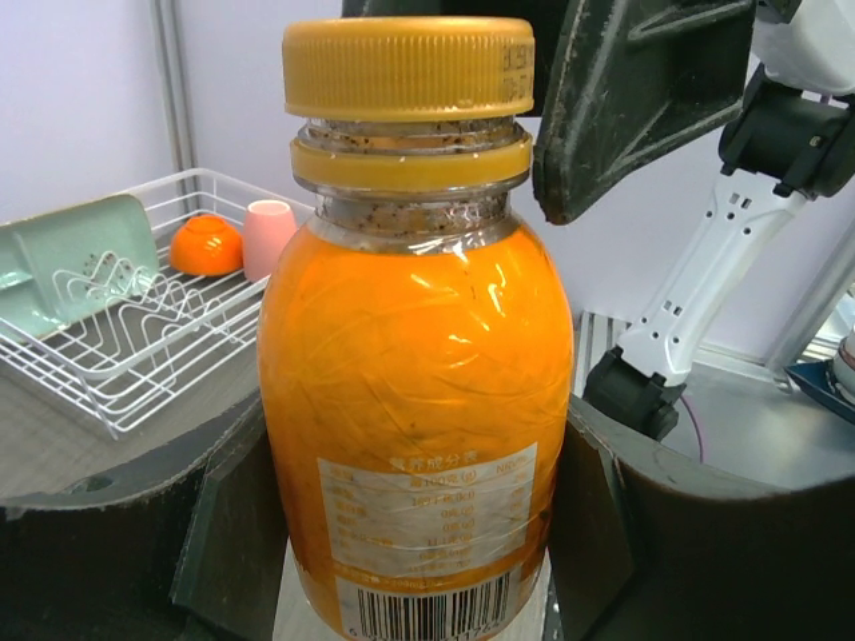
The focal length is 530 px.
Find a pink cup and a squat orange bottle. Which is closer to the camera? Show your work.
Pink cup: pixel (269, 226), depth ~ 72.0 cm
Squat orange bottle: pixel (417, 333), depth ~ 8.0 cm
Depths: 8.0 < 72.0
Closer: squat orange bottle
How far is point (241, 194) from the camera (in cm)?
92.8
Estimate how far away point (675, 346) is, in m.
0.472
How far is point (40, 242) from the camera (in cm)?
59.3
